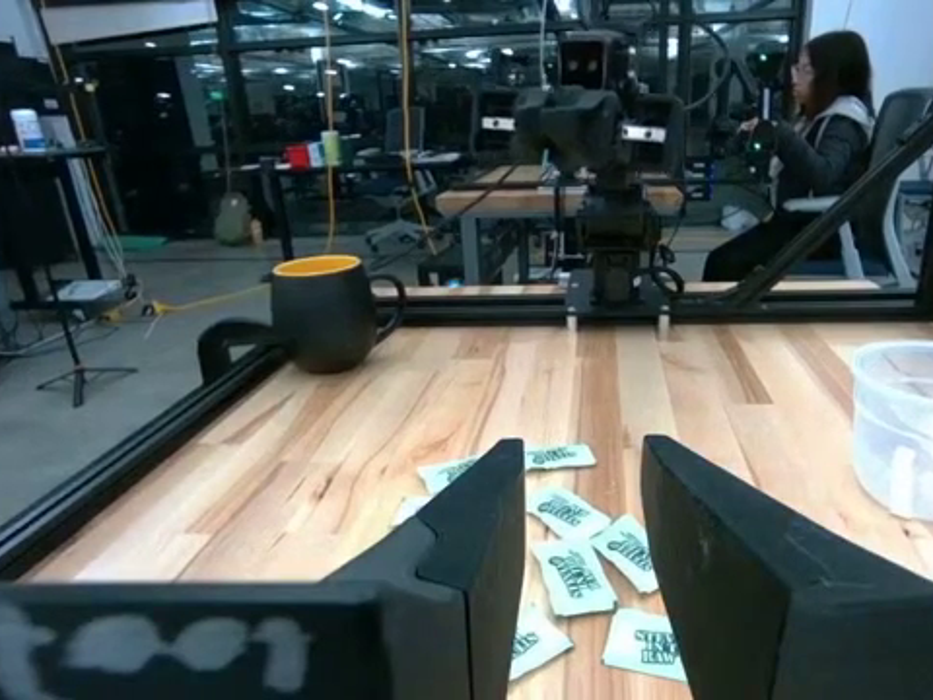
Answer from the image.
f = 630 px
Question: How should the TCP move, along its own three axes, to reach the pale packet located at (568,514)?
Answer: Right by 1.2 cm, then down by 17.8 cm, then forward by 24.9 cm.

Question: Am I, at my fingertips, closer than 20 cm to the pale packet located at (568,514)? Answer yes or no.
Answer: No.

